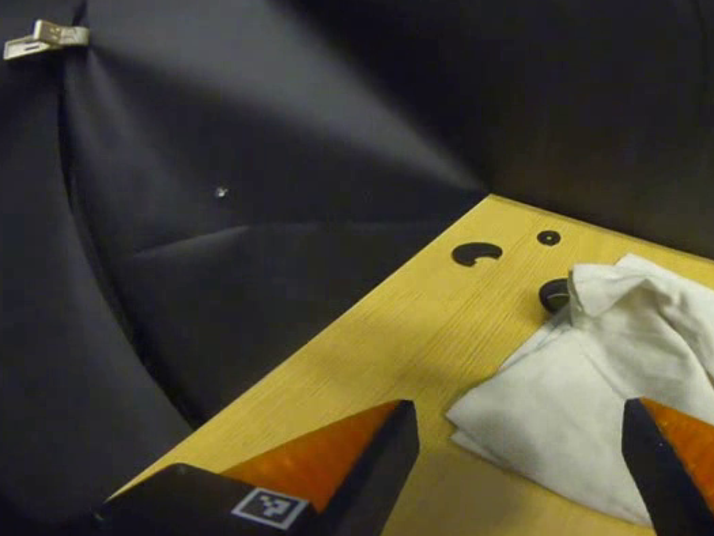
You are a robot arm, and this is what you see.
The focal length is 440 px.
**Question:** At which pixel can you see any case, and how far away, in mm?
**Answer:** I don't see the case anywhere in the frame.

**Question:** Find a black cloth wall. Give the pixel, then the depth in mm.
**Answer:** (607,94), 266 mm

